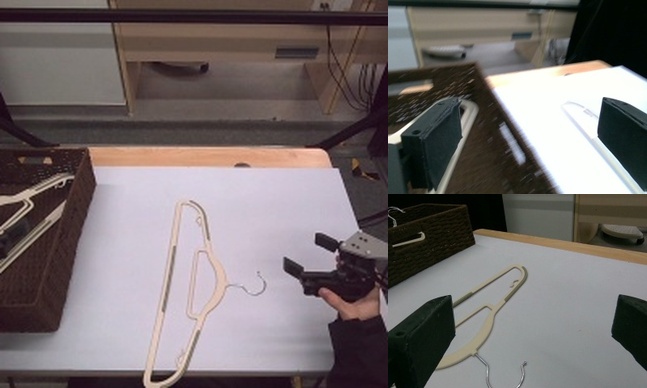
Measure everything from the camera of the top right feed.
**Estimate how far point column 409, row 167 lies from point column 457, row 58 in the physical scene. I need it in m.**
approx 1.970 m

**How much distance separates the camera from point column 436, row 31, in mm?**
Close to 1286 mm.

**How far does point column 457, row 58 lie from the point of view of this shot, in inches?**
Approximately 74.0 in.

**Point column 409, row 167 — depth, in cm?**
Its depth is about 6.2 cm.

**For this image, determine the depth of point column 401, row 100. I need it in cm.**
The camera is 32.5 cm from point column 401, row 100.

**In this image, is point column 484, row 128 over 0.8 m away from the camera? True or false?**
false

